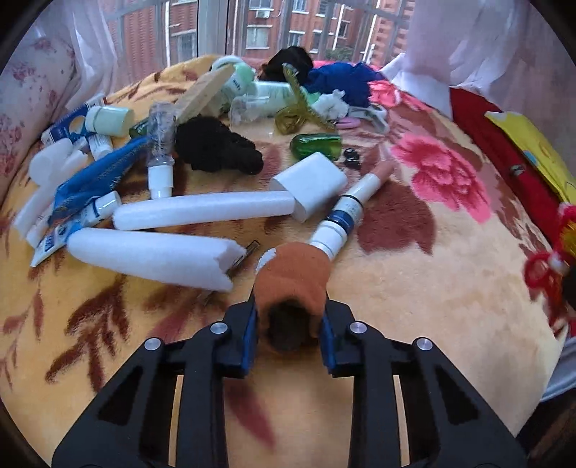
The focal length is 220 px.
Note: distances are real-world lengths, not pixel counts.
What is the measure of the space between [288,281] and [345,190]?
124 millimetres

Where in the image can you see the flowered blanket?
(414, 288)

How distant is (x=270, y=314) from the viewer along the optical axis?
0.297 ft

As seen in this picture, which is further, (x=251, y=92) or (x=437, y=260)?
(x=251, y=92)

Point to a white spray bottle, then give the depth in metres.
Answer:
(346, 212), 0.156 metres

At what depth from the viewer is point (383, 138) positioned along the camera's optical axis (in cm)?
26.1

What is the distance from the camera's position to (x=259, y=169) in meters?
0.17

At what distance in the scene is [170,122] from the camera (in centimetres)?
14.3

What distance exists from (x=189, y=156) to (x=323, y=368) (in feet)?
0.58

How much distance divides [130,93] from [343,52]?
1.832 feet

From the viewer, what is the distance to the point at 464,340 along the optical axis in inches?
4.29

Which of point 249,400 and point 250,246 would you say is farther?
point 250,246

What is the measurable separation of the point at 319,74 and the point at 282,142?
131 millimetres

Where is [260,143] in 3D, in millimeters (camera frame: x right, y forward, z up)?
(-30, 211, 93)

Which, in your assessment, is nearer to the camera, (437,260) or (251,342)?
(251,342)

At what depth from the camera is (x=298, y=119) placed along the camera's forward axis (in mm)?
227

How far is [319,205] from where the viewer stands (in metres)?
0.16

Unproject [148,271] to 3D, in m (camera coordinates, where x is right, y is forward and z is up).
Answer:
(-0.078, 0.103, -0.021)

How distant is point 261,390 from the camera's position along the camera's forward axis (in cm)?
9.1
